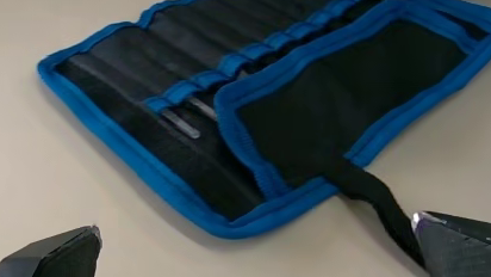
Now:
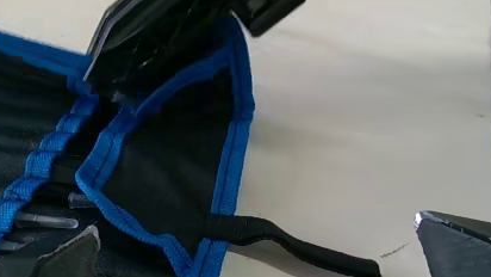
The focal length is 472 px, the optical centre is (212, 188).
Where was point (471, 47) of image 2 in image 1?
out of view
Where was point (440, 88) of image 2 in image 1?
out of view
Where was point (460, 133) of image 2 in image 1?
out of view
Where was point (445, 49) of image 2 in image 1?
out of view
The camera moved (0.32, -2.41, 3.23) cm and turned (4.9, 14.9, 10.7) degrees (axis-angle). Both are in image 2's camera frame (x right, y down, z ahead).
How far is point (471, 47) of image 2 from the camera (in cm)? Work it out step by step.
In image 1: out of view, so can't triangulate
Depth by eye ~ 33.8 cm
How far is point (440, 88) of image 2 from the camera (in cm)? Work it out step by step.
In image 1: out of view, so can't triangulate
Depth by eye ~ 29.2 cm
